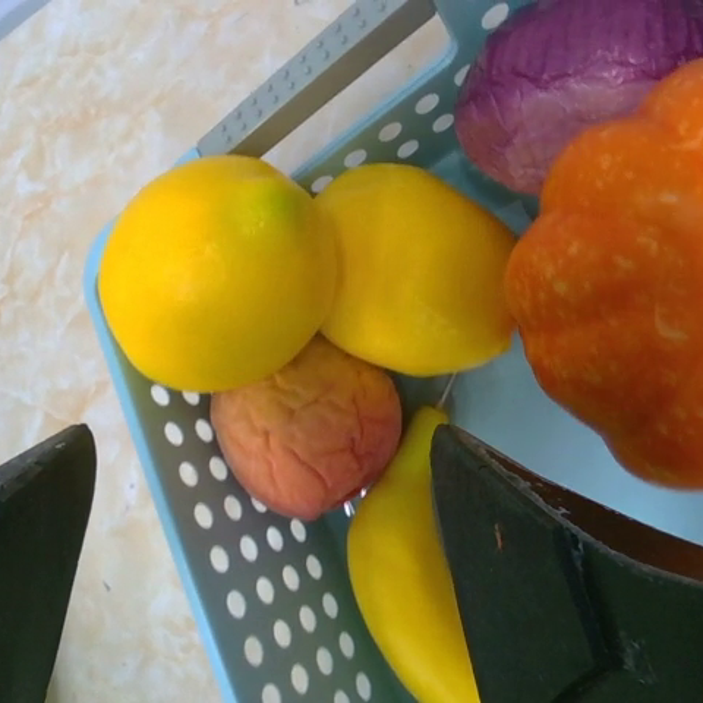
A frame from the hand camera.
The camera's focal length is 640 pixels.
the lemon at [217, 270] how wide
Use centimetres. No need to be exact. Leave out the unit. 7
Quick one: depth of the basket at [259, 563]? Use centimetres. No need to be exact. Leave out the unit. 22
